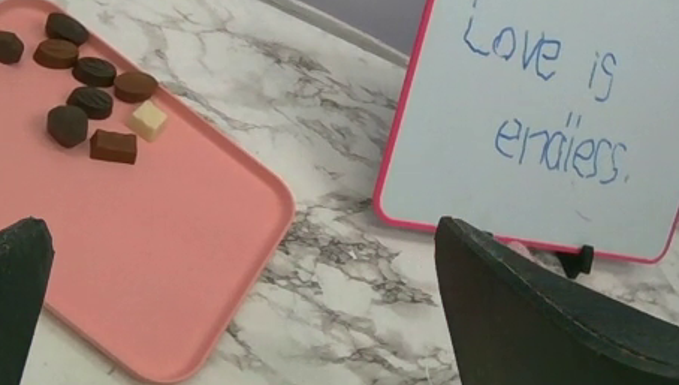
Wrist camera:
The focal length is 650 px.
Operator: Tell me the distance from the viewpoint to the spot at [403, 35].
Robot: 82 cm
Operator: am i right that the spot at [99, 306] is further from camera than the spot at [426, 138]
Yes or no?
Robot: No
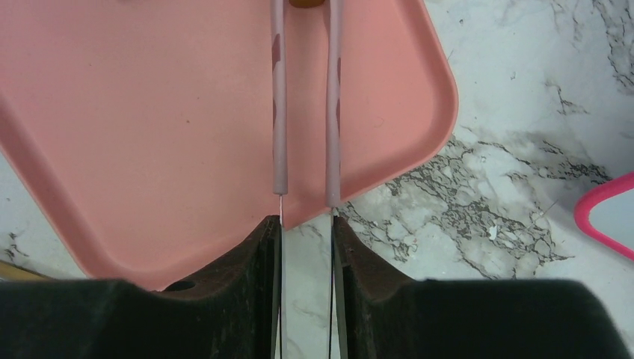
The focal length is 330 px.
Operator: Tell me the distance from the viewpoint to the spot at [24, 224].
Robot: 18 cm
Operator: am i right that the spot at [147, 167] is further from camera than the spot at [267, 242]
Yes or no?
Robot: Yes
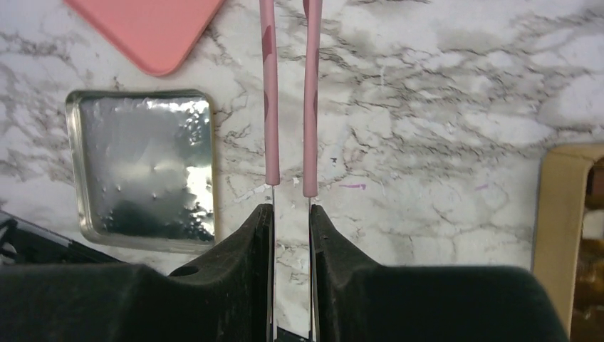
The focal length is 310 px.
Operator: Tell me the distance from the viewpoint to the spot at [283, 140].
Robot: 33 cm
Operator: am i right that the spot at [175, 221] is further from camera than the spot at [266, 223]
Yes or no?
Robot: Yes
